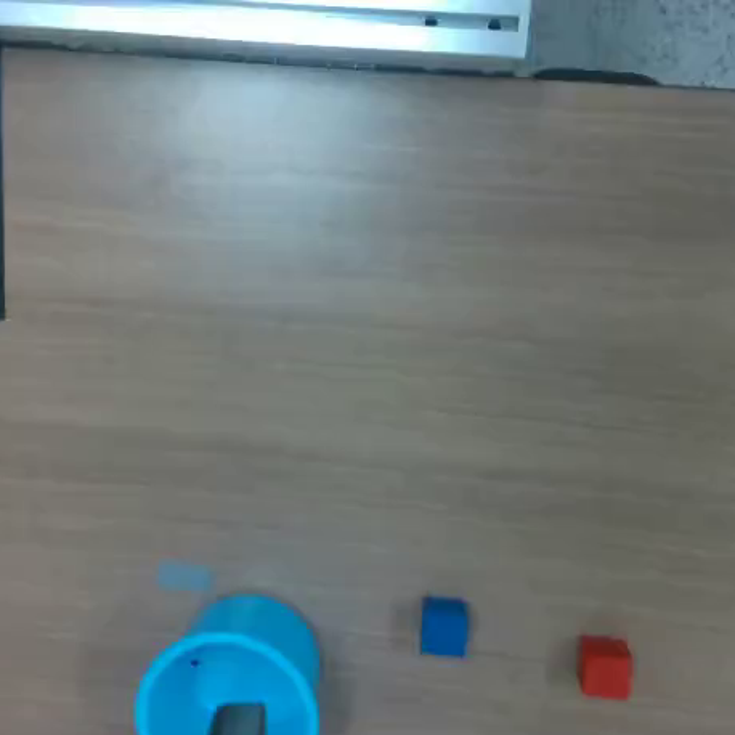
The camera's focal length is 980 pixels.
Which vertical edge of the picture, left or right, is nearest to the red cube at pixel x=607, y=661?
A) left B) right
B
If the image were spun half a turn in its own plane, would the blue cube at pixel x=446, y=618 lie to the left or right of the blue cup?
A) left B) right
A
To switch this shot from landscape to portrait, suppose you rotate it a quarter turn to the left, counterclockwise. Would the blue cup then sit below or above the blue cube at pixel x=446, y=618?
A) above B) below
B
